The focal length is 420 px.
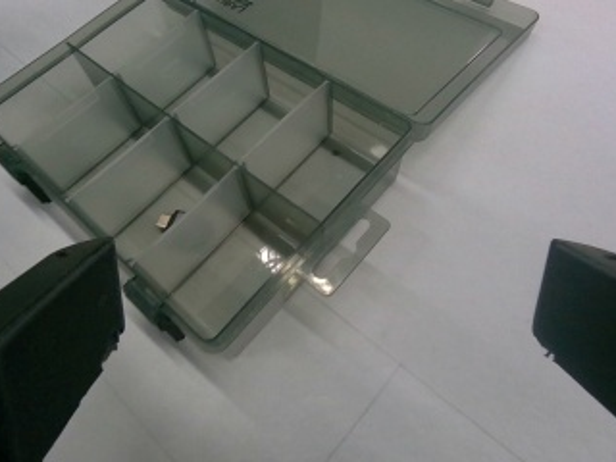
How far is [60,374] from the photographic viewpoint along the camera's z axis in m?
0.07

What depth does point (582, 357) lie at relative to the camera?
0.273 ft

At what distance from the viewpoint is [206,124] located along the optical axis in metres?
0.23

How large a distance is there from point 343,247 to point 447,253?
0.203ft

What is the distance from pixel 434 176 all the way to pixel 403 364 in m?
0.10

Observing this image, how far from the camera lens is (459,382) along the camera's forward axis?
18.0cm

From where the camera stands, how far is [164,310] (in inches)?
6.45

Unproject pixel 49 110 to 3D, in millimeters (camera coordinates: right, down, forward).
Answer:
(-158, -73, 245)

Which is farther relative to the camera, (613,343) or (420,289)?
(420,289)

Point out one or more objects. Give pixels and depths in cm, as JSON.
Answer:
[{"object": "dark latches", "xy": [154, 307], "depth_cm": 16.4}]

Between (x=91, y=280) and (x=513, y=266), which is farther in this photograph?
(x=513, y=266)

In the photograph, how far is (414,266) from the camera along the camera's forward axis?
204mm

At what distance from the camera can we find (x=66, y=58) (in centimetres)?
23.8

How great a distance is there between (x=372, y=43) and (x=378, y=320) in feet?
0.60

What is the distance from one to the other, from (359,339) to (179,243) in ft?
0.30

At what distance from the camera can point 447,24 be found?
277 millimetres

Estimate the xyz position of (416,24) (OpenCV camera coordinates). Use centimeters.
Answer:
(7.2, -13.7, 27.9)

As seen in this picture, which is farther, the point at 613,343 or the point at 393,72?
the point at 393,72
